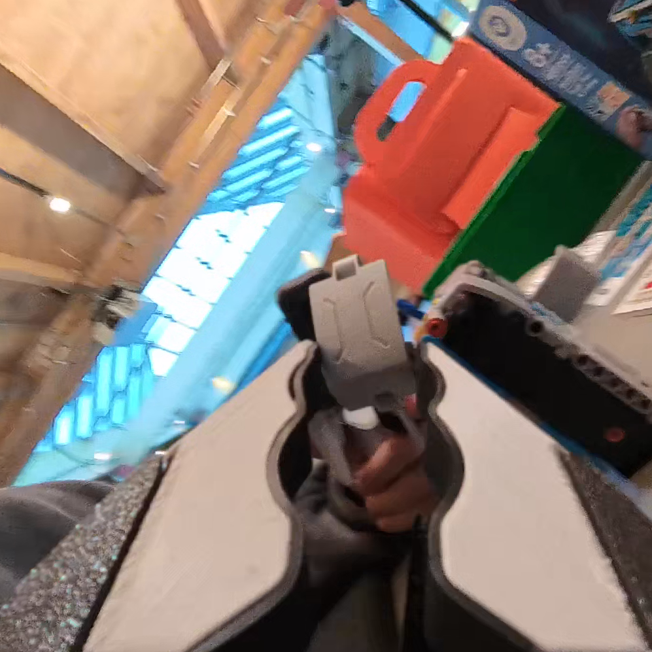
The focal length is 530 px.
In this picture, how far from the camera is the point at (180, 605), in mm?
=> It's roughly 65 mm from the lens.
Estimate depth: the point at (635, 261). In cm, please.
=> Looks like 38.5 cm.
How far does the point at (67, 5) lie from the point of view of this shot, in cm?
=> The point at (67, 5) sits about 371.2 cm away.
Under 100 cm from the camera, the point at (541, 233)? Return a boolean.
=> true
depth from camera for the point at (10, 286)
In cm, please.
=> It's roughly 477.8 cm from the lens.
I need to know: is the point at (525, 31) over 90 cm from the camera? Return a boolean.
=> false
